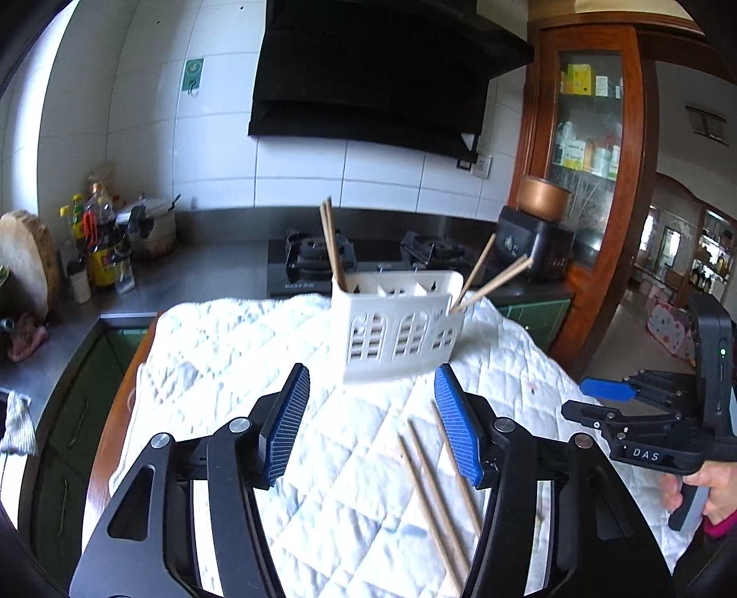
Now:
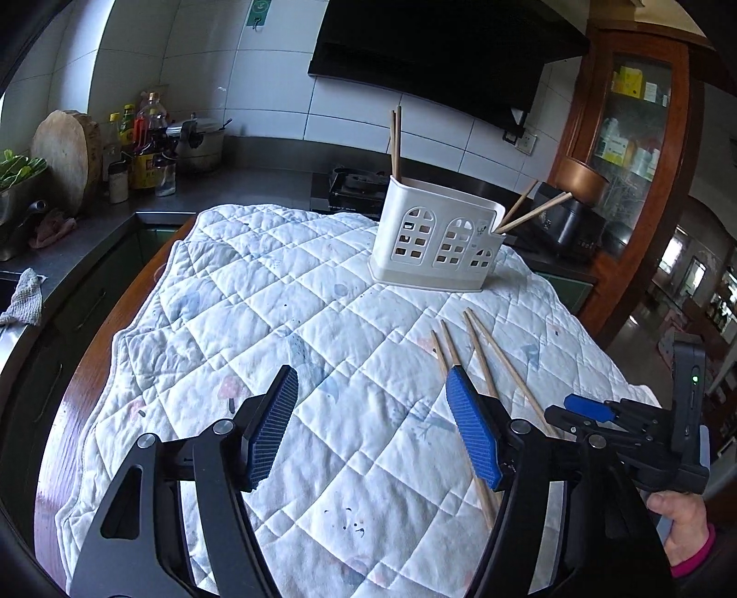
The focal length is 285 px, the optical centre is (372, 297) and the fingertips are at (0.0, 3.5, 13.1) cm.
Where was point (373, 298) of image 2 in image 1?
[336, 409]
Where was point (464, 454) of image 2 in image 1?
[436, 554]
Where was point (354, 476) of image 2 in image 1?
[339, 588]
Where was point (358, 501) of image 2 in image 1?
out of view
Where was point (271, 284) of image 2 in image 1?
[235, 407]
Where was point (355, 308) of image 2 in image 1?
[319, 425]
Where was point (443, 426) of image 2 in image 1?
[415, 533]
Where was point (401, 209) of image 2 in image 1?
[349, 319]
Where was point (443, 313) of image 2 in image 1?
[409, 409]
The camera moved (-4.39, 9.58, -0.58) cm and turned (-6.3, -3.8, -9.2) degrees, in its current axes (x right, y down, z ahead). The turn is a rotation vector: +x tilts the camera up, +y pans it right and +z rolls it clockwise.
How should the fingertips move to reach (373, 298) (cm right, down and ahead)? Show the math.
Same point in image 1: (336, 409)
Lens distortion: too large to triangulate
Depth by eye ≈ 36.8 cm
Right of the camera = (x − centre x) × depth / focal length = (373 − 372) × 36.8 / 285 = 0.1 cm
Down from the camera = (y − centre y) × depth / focal length = (298 − 297) × 36.8 / 285 = 0.1 cm
Offset = (right, down, depth) − fingertips = (0.1, 0.1, 36.8) − (0.0, 3.5, 13.1) = (0.1, -3.4, 23.7) cm
If I closed now, would that point be between the fingertips? no
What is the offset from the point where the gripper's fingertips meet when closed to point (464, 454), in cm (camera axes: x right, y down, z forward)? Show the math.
Same point in image 1: (436, 554)
Lens distortion: too large to triangulate
Depth by eye ≈ 20.9 cm
Right of the camera ≈ 7.9 cm
Down from the camera ≈ 13.5 cm
Offset = (right, down, depth) − fingertips = (7.9, 13.5, 20.9) − (0.0, 3.5, 13.1) = (7.9, 10.0, 7.8) cm
If I closed now, would that point be between the fingertips? no
